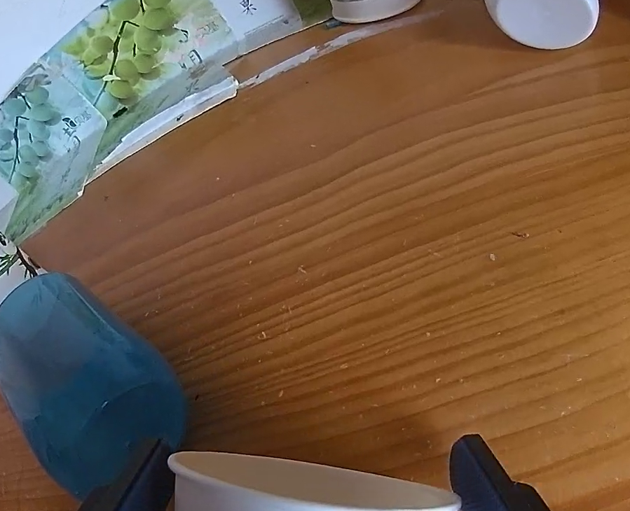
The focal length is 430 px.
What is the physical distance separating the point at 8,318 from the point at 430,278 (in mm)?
181

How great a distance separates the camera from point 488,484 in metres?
0.078

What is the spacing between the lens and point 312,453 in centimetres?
13.5

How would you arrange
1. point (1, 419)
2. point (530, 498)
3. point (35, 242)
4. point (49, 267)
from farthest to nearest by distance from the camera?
1. point (35, 242)
2. point (49, 267)
3. point (1, 419)
4. point (530, 498)

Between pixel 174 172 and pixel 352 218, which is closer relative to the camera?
pixel 352 218

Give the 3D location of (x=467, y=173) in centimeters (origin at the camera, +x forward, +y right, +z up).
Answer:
(17.3, 6.3, 3.6)

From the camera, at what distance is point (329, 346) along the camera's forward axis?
155 millimetres

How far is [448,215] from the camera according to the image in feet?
0.540

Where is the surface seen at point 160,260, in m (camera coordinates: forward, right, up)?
(0.225, -0.084, -0.001)

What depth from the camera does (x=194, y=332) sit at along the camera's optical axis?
0.186 meters

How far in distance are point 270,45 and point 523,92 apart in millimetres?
206

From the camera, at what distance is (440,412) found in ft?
0.412

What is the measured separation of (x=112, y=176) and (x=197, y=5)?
0.161 m

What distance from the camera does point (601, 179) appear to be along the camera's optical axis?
5.71 inches

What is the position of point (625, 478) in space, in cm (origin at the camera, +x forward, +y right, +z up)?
(9.0, 9.2, -6.1)

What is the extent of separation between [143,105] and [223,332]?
0.279 m

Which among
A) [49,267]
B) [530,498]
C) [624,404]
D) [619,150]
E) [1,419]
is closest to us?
[530,498]

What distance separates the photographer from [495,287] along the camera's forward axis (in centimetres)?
14.1

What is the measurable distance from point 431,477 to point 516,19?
0.216 metres

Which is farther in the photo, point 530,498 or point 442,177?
point 442,177

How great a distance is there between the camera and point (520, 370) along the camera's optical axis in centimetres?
12.2

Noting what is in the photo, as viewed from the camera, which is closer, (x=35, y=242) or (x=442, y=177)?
(x=442, y=177)

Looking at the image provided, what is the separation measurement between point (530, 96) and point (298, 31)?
201 mm
